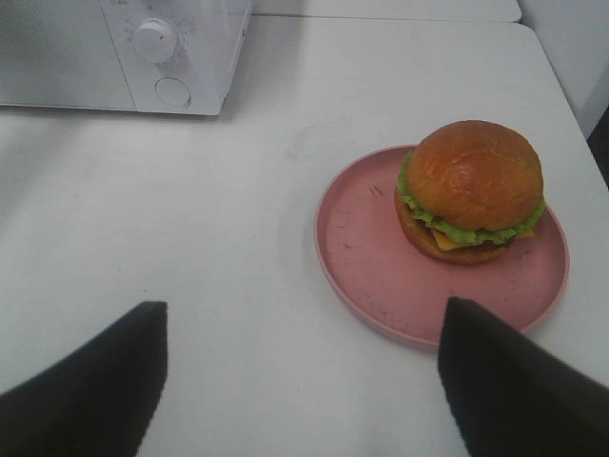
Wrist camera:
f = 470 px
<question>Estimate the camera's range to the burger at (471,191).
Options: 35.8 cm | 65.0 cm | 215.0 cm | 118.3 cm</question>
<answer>35.8 cm</answer>
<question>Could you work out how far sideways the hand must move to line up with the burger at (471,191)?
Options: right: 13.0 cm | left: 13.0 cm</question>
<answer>right: 13.0 cm</answer>
